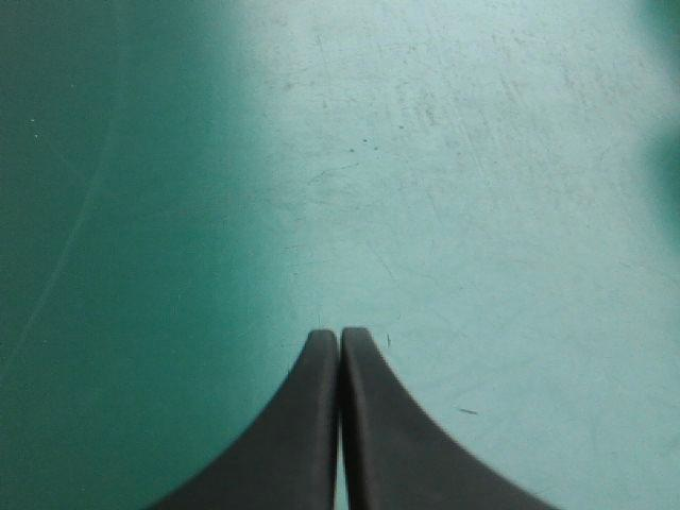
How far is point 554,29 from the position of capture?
0.425 metres

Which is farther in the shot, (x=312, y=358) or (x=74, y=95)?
(x=74, y=95)

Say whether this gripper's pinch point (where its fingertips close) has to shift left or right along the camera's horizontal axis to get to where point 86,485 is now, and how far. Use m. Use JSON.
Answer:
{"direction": "left", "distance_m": 0.106}

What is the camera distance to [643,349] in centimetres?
27.3

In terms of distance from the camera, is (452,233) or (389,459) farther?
(452,233)

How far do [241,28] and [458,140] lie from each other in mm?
190

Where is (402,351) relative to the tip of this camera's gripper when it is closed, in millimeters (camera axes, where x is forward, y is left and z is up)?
(144, -32, -30)

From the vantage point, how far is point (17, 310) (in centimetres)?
26.3

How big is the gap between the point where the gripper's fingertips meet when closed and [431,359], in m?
0.154

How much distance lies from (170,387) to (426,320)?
0.427 ft

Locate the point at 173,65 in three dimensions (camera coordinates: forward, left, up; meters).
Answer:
(0.377, 0.115, 0.117)

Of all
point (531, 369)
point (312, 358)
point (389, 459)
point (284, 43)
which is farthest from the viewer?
point (284, 43)

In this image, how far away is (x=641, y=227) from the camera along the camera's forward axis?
317 millimetres

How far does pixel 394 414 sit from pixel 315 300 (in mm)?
197

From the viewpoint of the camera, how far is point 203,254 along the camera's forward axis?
0.288 meters

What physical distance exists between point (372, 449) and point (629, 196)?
31.9 cm

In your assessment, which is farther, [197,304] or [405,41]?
[405,41]

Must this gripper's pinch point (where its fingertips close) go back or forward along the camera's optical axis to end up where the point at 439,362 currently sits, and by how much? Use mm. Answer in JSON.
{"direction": "forward", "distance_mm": 142}

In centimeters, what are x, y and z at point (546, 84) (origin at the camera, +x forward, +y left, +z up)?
(38.6, -15.4, 10.5)

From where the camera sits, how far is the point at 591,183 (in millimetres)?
335

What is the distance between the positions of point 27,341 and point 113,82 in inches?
7.43

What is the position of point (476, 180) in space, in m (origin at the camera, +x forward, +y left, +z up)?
(0.331, -0.089, 0.031)

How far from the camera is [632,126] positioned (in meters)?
0.367

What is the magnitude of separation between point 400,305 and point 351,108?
0.491 feet

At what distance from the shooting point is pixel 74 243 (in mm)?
287

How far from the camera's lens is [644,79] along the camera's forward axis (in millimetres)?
397

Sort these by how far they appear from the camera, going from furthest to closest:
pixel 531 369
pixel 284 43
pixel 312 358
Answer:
pixel 284 43 → pixel 531 369 → pixel 312 358
